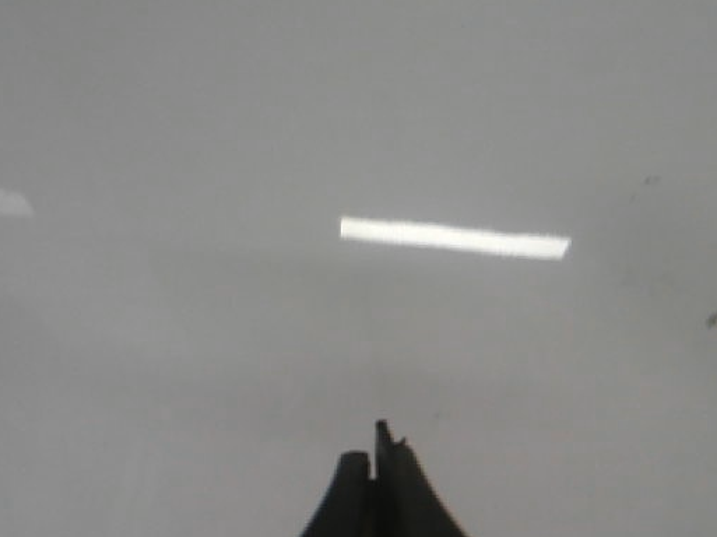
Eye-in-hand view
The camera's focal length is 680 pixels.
Laterally, the whiteboard at [136, 346] lies away from the gripper tips by 13 centimeters to the left.
Looking down the gripper's axis, the fingertips are behind the whiteboard at [136, 346] by 26 centimeters.
